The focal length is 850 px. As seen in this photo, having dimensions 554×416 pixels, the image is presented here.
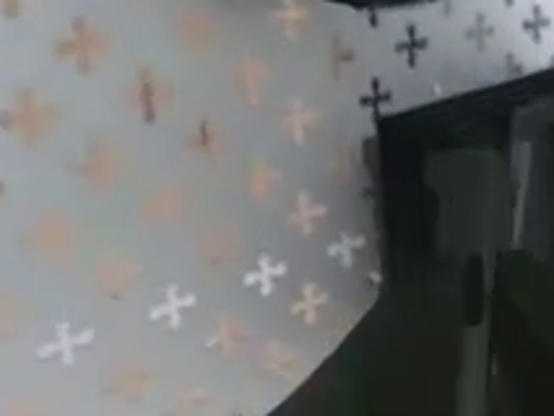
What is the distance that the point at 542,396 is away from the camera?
0.271 feet

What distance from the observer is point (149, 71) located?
4.71 inches

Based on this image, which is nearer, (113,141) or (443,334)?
(443,334)

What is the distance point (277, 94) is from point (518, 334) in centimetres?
5.8

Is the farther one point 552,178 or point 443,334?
point 552,178

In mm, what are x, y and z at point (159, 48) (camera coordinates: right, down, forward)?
(-16, -22, 119)

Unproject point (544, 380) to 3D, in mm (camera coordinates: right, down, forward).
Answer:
(26, 17, 81)

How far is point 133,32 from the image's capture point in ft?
0.38

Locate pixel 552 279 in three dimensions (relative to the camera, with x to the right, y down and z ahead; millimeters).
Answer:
(31, 8, 92)

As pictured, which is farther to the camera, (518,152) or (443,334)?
(518,152)

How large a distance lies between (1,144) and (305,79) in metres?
0.05

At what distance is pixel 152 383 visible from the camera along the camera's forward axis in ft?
0.44

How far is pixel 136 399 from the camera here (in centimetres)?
13.3

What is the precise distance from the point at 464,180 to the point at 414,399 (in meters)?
0.06

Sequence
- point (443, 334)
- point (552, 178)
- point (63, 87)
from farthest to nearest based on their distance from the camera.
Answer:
point (552, 178) → point (63, 87) → point (443, 334)

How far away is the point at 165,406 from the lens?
0.14 meters

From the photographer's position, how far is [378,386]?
0.225 feet

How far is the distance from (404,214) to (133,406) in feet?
0.16

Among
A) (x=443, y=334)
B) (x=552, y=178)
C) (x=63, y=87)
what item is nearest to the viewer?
(x=443, y=334)

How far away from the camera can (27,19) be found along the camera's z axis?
0.11m

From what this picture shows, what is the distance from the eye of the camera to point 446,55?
14.7cm

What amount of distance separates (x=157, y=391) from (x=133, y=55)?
5.1cm
